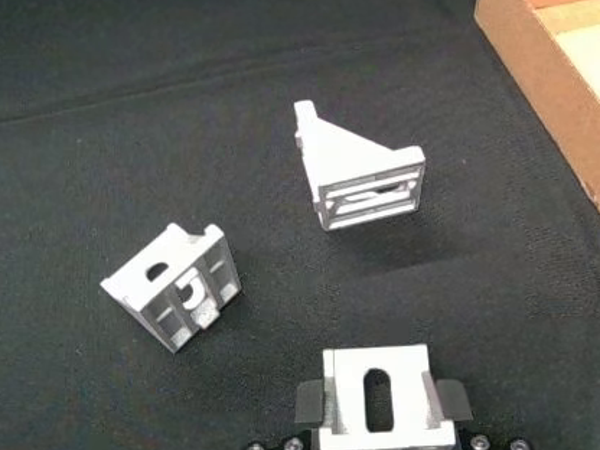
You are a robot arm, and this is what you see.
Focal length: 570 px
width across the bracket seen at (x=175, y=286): 3 cm
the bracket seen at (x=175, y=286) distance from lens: 17 cm
